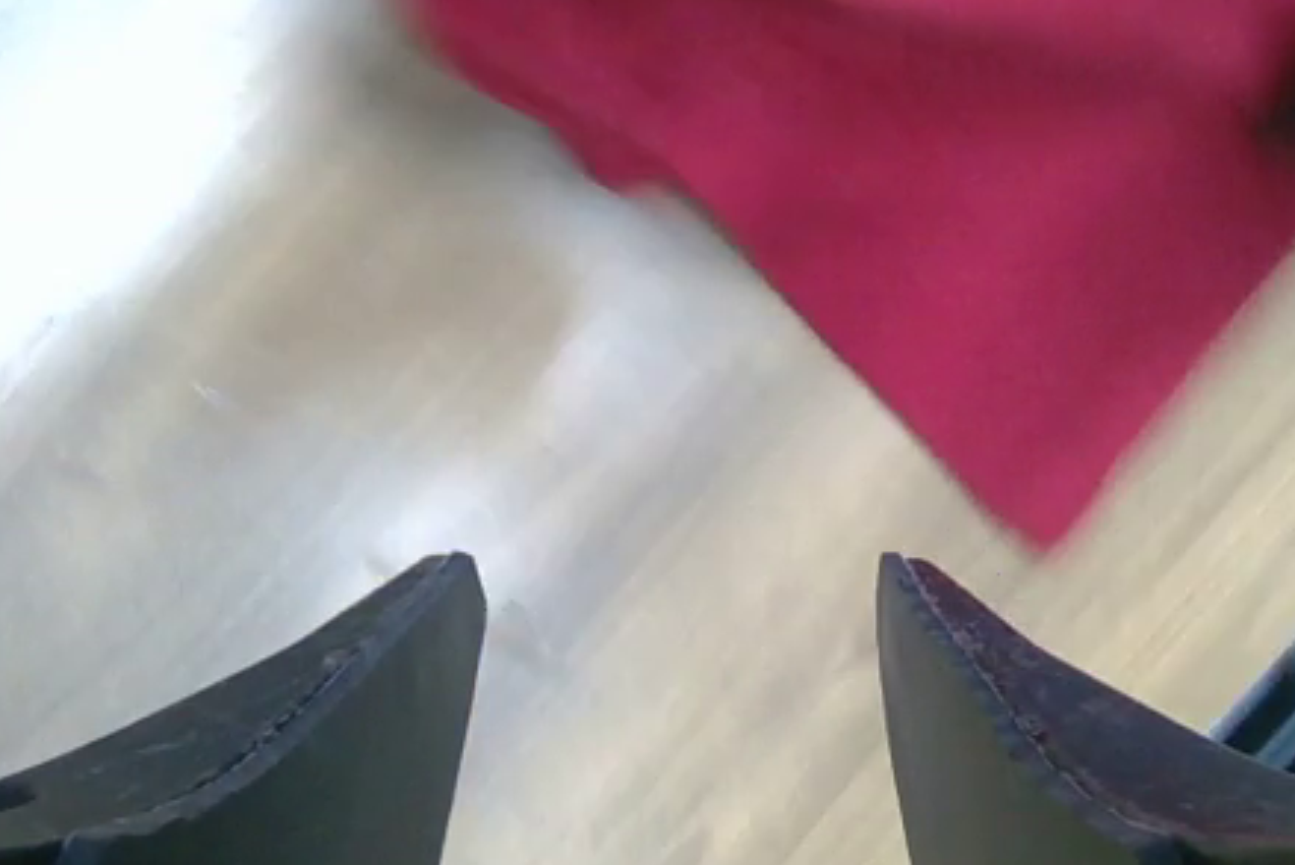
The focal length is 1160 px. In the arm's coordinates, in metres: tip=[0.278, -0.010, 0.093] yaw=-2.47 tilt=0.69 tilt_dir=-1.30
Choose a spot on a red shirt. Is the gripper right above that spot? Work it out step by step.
Red shirt: pixel (954, 113)
Spot straight below the gripper: (555, 418)
Gap right in the picture ≈ 0.085 m
Gap up in the picture ≈ 0.059 m
Picture right, in the arm's axes = (cos(yaw), sin(yaw)) = (cos(-2.47), sin(-2.47)) = (-0.783, -0.622)
Picture up, in the arm's axes = (-sin(yaw), cos(yaw)) = (0.622, -0.783)
Move = gap right × picture right + gap up × picture up = 0.085 × (-0.783, -0.622) + 0.059 × (0.622, -0.783) = (-0.030, -0.099) m
Goal = tip + move = (0.278, -0.010) + (-0.030, -0.099) = (0.248, -0.109) m
Length of the move = √((-0.030)² + (-0.099)²) = 0.103 m
Lined up (within 0.02 m)? 0.103 ≥ 0.02, so no
